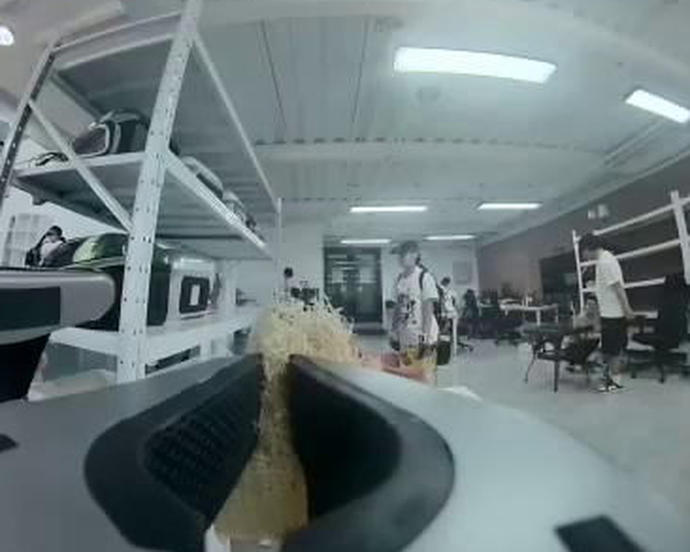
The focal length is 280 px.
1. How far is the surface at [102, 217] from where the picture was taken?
0.943 m
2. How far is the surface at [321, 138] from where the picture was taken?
3.024 m
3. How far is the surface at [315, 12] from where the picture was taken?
1.214 m
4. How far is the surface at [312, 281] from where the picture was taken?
6.086 m
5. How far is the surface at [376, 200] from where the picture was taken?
5.243 m
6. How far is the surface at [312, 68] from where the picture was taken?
1.924 m
